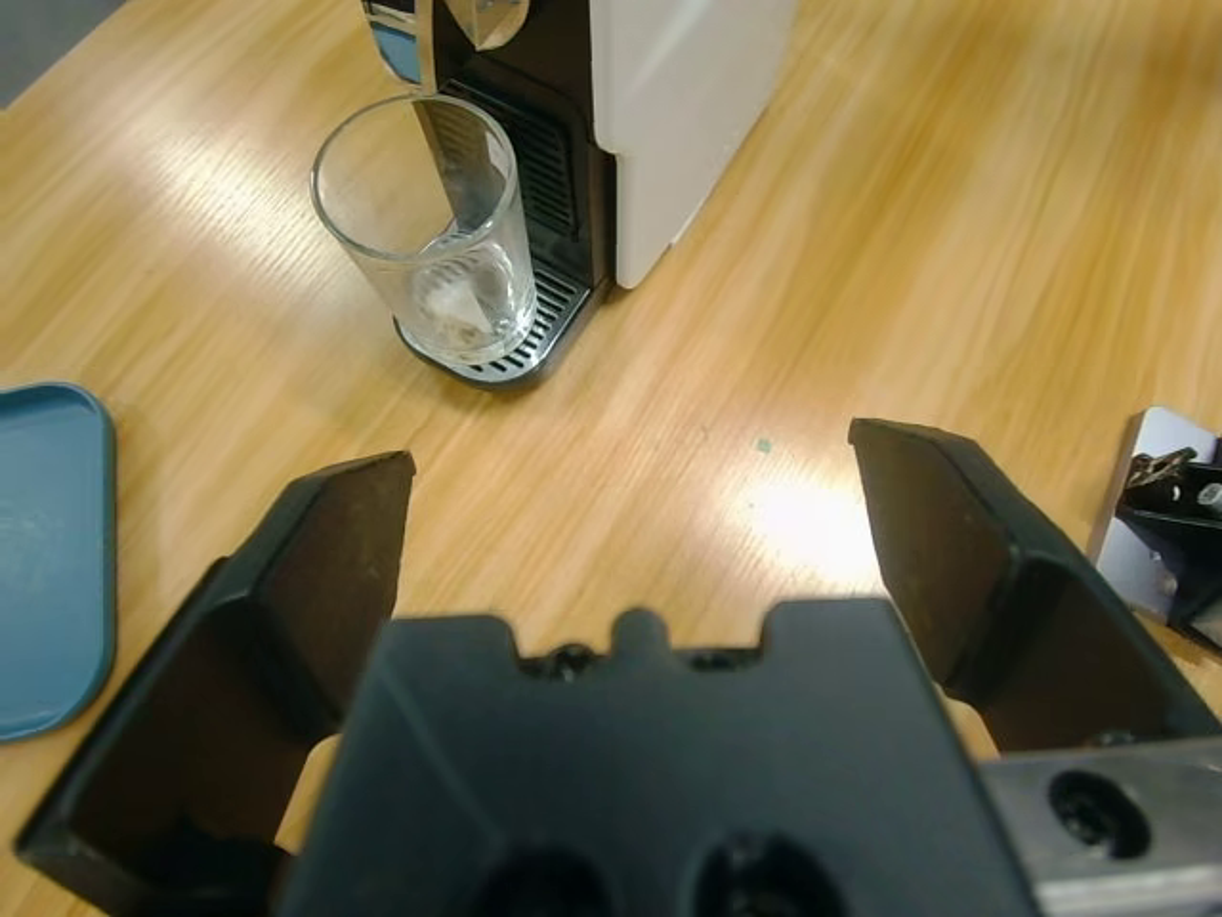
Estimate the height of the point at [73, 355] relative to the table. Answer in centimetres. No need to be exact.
Approximately 0cm
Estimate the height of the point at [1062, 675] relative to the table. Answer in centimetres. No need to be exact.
Approximately 20cm
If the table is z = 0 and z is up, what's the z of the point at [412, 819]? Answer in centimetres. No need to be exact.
Approximately 23cm
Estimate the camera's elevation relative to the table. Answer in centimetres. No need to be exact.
Approximately 27cm
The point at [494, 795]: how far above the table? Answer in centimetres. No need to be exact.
Approximately 23cm
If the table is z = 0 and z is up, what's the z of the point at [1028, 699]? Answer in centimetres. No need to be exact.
Approximately 19cm
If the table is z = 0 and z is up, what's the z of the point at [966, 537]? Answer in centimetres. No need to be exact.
Approximately 19cm
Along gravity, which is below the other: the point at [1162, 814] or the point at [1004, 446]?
The point at [1004, 446]
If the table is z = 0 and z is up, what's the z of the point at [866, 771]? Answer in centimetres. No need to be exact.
Approximately 23cm
